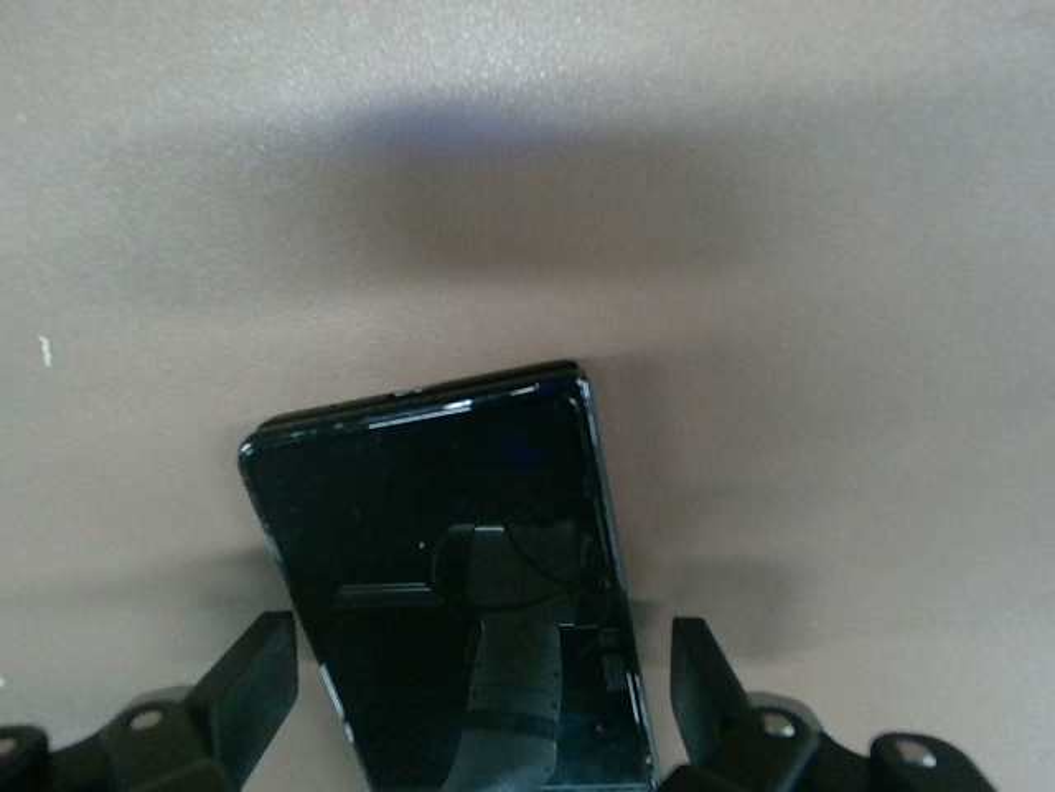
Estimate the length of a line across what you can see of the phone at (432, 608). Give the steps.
Real size ≈ 7.2 cm
Edges: (305, 633), (621, 572)
Apparent size = √((621 − 305)² + (633 − 572)²) = 322 px
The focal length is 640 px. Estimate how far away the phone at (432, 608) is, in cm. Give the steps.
Depth = focal length × real size ÷ apparent size = 640 × 7.2 ÷ 322 = 14.3 cm
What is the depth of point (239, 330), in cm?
12.7
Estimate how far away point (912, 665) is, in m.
0.157
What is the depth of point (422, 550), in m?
0.134
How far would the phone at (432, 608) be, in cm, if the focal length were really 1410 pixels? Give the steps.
Depth = focal length × real size ÷ apparent size = 1410 × 7.2 ÷ 322 = 31.5 cm
